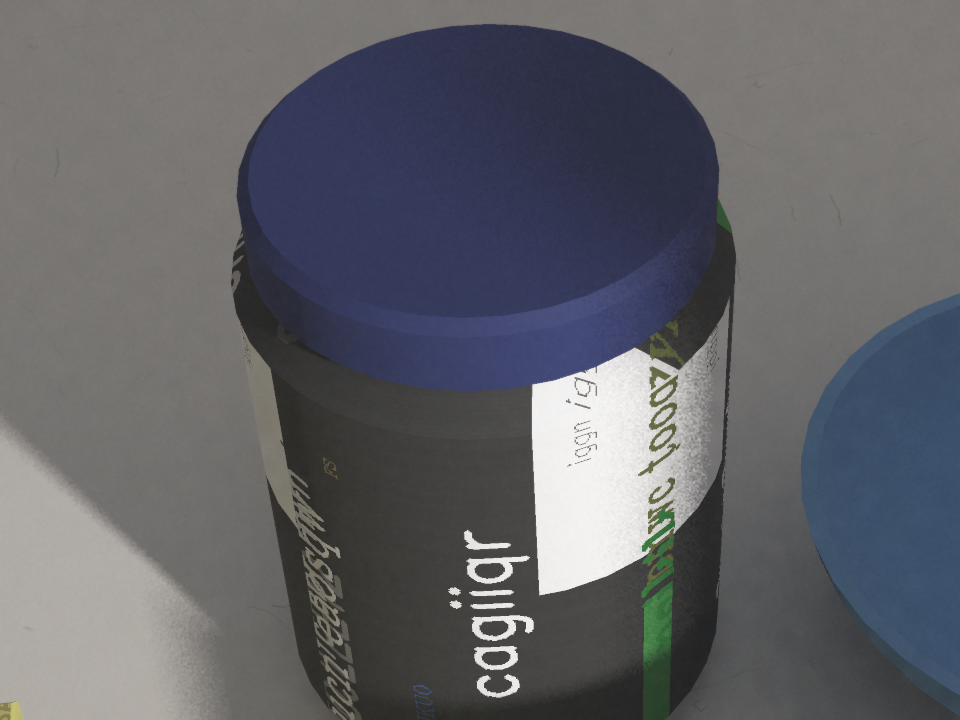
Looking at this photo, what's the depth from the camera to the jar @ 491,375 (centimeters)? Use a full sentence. The distance from the camera to the jar @ 491,375 comes out to 30.2 cm.
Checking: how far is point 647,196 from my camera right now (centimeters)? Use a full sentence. Point 647,196 appears at a camera distance of 31.3 cm.
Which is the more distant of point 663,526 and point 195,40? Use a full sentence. Comparing point 195,40 and point 663,526, the more distant object is point 195,40.
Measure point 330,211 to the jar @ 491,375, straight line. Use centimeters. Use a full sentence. Taking depth into account, point 330,211 and the jar @ 491,375 are 3.7 cm apart.
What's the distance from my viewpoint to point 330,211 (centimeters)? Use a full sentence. The distance from the camera to point 330,211 is 31.5 cm.
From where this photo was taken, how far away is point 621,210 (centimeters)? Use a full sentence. Seen from the camera, point 621,210 lies at a depth of 31.1 cm.
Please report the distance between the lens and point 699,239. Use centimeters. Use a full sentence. Point 699,239 appears at a camera distance of 31.1 cm.
